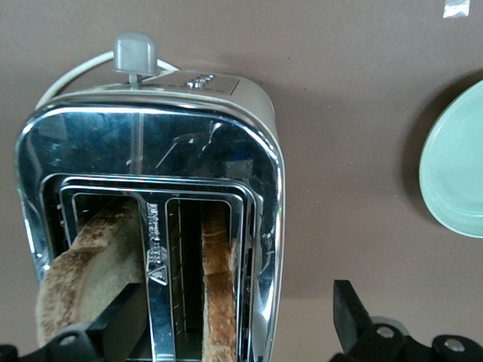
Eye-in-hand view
What is the remaining forward travel for the fingers to reach the blue plate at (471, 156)? Round it.
Still 0.20 m.
How much do I need to move up or down, in my own frame, to center the gripper on the toaster? Round it.
0.08 m up.
Determine the vertical component, in the gripper camera image, of the blue plate's offset from the gripper's pointing line. Round it.
Should be 0.06 m up.
For the blue plate, what's the left/right correction for the gripper? Round it.
About 0.25 m right, I think.
In order to align with the toaster, should the arm translate left or right?
Pretty sure it's left.
